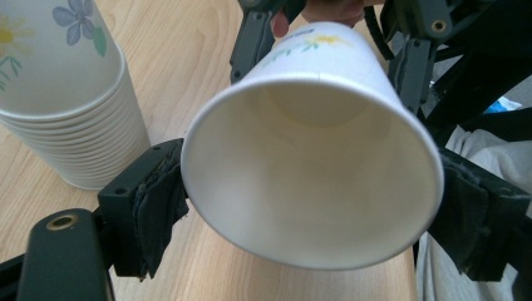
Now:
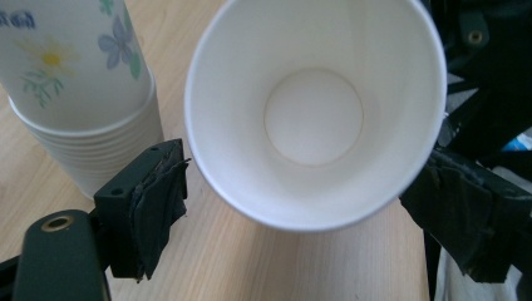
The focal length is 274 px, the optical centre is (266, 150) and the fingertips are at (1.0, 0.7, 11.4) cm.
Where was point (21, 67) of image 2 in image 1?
out of view
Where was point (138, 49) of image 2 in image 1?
[102, 23]
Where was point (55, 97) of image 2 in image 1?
[15, 77]
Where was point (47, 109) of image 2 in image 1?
[7, 92]
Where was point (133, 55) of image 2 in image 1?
[96, 30]
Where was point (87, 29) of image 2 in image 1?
[39, 2]
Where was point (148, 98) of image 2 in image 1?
[119, 76]
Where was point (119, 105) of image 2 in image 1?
[88, 84]
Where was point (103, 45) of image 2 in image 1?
[59, 19]
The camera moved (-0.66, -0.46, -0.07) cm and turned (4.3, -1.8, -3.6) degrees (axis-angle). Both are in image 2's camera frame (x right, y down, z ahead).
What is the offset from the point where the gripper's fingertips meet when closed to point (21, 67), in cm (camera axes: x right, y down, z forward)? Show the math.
In image 1: out of view, so can't triangulate
Depth by eye: about 11.0 cm
Right of the camera = (x - centre x) * depth / focal length = (21 - 266) * 11.0 / 274 = -9.8 cm
Down from the camera = (y - centre y) * depth / focal length = (67 - 150) * 11.0 / 274 = -3.3 cm
Offset = (right, down, depth) - fingertips = (-9.8, -3.3, 11.0) - (1.0, 0.7, 11.4) = (-10.8, -4.0, -0.4) cm
Is that point where the fingertips would close? no
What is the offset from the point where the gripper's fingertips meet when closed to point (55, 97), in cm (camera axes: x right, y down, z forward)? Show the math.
In image 1: (15, 77)
Lens distortion: small
With the camera's turn undone = (15, 77) rotated by (-4.3, 1.8, 3.6) degrees = (39, 86)
Disparity in x = 39 - 55 = -16 px
Pixels from centre = 39 - 266 = -227 px
Depth = (focal length * move right - pixels from centre * move ahead) / disparity = (274 * (-0.66) - (-227) * (-0.07)) / (-16) = (-180.84 - 15.89) / (-16) = -196.73 / (-16) = 12.3 cm
Right of the camera = (x - centre x) * depth / focal length = (55 - 266) * 12.3 / 274 = -9.5 cm
Down from the camera = (y - centre y) * depth / focal length = (97 - 150) * 12.3 / 274 = -2.4 cm
Offset = (right, down, depth) - fingertips = (-9.5, -2.4, 12.3) - (1.0, 0.7, 11.4) = (-10.5, -3.1, 0.9) cm
Is that point where the fingertips would close? no
